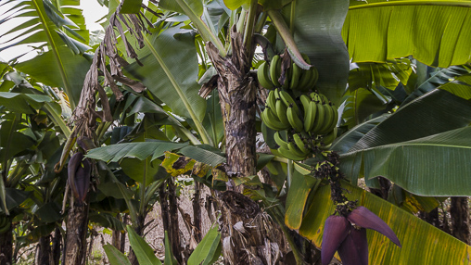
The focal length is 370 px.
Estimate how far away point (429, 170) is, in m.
1.661
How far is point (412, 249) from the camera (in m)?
1.711
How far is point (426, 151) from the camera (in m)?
1.711
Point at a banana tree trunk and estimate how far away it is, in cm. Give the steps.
Position in the image: (236, 106)
Opposite edges: (233, 31), (244, 176)
Size in pixels = sqrt((244 - 233)**2 + (176 - 31)**2) = 145 px
Physical size ~ 82.3 cm
Depth = focal length * physical size / size in pixels = 370 * 82.3 / 145 = 210.0 cm
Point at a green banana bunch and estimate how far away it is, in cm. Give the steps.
Position in the image: (296, 109)
Opposite edges: (274, 56), (313, 153)
Size in pixels = sqrt((313 - 274)**2 + (153 - 56)**2) = 105 px
Physical size ~ 54.8 cm
Depth = focal length * physical size / size in pixels = 370 * 54.8 / 105 = 193.1 cm
